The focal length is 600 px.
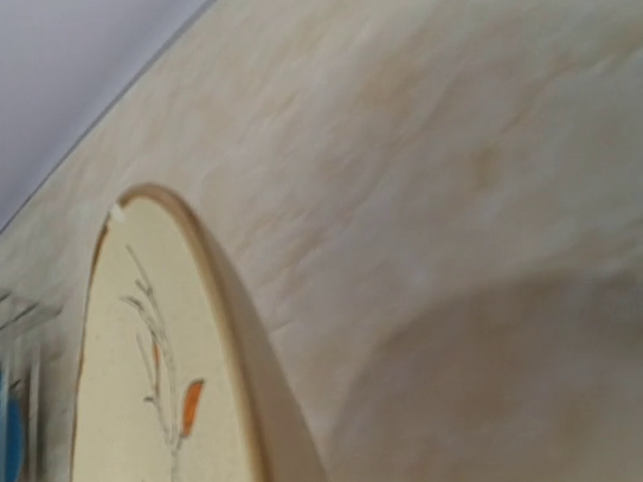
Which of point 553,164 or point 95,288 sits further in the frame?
point 553,164

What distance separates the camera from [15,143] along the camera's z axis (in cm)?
59.6

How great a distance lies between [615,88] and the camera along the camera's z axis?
8.33 inches

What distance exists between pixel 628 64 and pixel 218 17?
304 mm

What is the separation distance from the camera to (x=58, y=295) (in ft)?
1.699

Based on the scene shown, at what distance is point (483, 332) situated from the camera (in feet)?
0.752

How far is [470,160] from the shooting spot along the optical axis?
0.251 metres

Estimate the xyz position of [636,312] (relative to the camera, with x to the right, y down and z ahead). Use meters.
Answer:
(0.107, 0.024, 0.190)

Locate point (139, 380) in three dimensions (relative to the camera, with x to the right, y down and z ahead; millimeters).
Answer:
(-58, 44, 184)

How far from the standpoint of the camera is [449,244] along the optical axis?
0.250 m

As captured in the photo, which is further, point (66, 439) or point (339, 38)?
point (66, 439)

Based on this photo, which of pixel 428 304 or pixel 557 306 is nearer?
pixel 557 306

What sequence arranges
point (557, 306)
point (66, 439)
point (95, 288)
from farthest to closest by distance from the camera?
point (66, 439) → point (557, 306) → point (95, 288)

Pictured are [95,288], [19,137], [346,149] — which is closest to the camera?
[95,288]

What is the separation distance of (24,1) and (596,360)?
0.473 metres

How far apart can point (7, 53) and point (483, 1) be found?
0.416m

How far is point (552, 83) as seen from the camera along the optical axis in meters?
0.231

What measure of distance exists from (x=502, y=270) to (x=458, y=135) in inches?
2.55

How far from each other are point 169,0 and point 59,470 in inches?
15.67

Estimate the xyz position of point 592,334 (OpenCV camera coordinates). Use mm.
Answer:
(95, 32, 199)

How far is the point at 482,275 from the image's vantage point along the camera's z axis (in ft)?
0.772

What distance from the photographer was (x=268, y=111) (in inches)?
14.03

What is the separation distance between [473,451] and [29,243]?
21.19 inches
